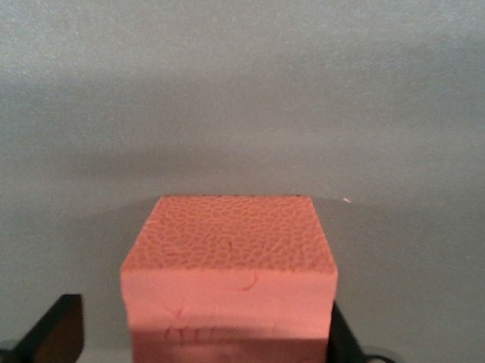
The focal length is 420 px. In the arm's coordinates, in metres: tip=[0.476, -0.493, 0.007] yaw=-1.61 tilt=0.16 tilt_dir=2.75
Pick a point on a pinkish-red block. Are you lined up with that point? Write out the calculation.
Pinkish-red block: pixel (229, 277)
Spot straight below the gripper: (201, 305)
Error right in the image ≈ 0.015 m
Error up in the image ≈ 0.048 m
Image right, in the arm's axes = (cos(yaw), sin(yaw)) = (cos(-1.61), sin(-1.61)) = (-0.039, -0.999)
Image up, in the arm's axes = (-sin(yaw), cos(yaw)) = (0.999, -0.039)
Move = error right · image right + error up · image up = 0.015 · (-0.039, -0.999) + 0.048 · (0.999, -0.039) = (0.047, -0.017) m
Goal = tip + move = (0.476, -0.493) + (0.047, -0.017) = (0.523, -0.510) m
Distance to move = √(0.047² + (-0.017)²) = 0.050 m
Lined up (within 0.02 m)? 0.050 ≥ 0.02, so no
